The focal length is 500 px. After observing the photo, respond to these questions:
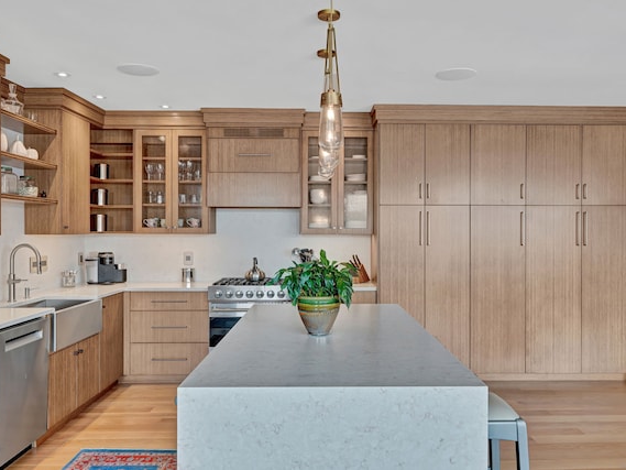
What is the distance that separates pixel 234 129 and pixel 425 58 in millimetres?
2067

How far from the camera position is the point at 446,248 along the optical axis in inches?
173

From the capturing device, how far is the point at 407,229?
4.39 m

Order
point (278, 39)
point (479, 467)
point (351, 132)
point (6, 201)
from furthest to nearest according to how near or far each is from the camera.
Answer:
point (351, 132), point (6, 201), point (278, 39), point (479, 467)

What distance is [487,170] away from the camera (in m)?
4.40

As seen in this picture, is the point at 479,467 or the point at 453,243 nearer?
the point at 479,467

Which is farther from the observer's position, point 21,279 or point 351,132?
point 351,132

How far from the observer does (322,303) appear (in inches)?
81.8

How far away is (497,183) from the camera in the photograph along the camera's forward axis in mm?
4397

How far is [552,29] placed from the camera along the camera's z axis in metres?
2.70

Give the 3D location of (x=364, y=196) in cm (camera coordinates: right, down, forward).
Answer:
(49, -37, 473)

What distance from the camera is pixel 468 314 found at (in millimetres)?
4389

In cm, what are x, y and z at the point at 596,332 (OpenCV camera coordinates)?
(253, 87, 439)

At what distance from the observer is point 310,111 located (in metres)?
4.62

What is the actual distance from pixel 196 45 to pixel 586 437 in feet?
11.6

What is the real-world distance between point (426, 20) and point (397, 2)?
27 cm

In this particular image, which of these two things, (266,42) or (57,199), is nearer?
(266,42)

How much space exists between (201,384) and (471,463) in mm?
857

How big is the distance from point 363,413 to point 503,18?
2148 millimetres

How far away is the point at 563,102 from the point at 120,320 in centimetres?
426

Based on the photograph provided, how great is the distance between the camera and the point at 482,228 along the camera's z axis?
441 centimetres

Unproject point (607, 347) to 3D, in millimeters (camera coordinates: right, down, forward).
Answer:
(2632, 1001, 4390)

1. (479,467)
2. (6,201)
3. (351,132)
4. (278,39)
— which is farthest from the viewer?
(351,132)
